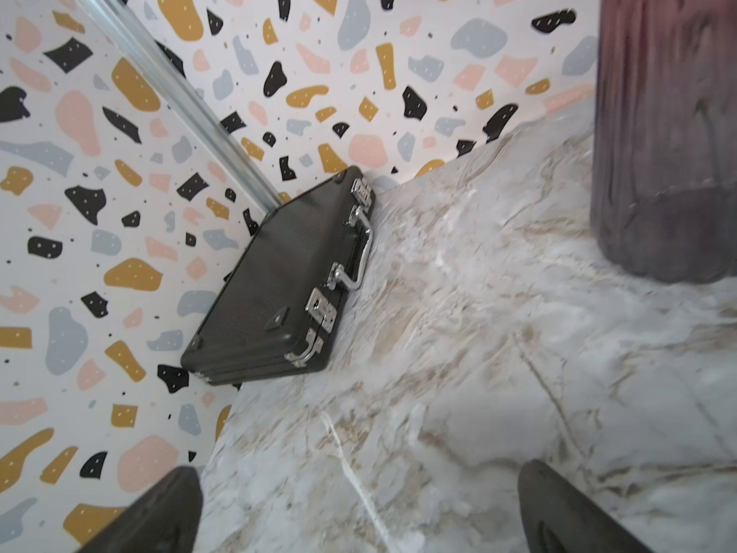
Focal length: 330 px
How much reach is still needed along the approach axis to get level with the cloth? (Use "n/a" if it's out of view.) n/a
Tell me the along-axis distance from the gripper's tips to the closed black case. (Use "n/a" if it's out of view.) 11.1 inches
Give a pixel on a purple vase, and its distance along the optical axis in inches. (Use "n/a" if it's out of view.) (x=704, y=137), 6.1 inches
